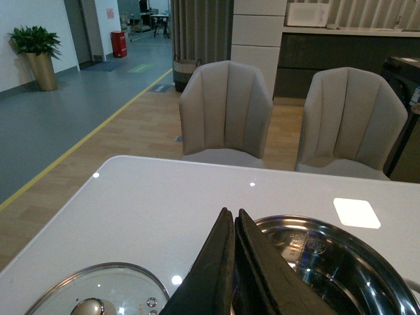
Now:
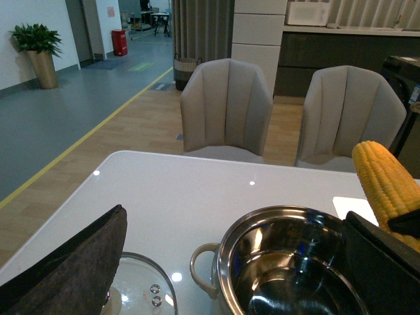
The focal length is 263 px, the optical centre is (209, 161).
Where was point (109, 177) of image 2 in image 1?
[107, 182]
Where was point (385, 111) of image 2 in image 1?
[386, 113]
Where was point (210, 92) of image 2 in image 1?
[210, 94]
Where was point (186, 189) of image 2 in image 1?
[185, 195]
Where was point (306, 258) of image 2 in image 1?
[308, 270]
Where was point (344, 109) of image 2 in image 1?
[344, 111]
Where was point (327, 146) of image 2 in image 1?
[328, 148]
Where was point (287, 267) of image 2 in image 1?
hidden
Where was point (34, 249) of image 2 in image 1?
[28, 259]
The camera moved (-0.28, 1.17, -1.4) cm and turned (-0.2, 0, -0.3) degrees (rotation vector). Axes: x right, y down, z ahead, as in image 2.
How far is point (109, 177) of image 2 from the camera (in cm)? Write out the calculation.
Match in image 1: (107, 182)
Lens distortion: small
Corrected for the turn = (107, 182) rotated by (0.2, 0, 0.3) degrees = (107, 181)
Disparity in y = 181 − 177 = 4 px, too small to triangulate
Estimated depth ≈ 74.2 cm
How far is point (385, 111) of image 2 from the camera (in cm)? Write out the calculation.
Match in image 1: (386, 113)
Lens distortion: small
Corrected for the turn = (386, 113) rotated by (0.2, 0, 0.3) degrees = (386, 113)
Disparity in y = 113 − 111 = 2 px, too small to triangulate
Estimated depth ≈ 116.5 cm
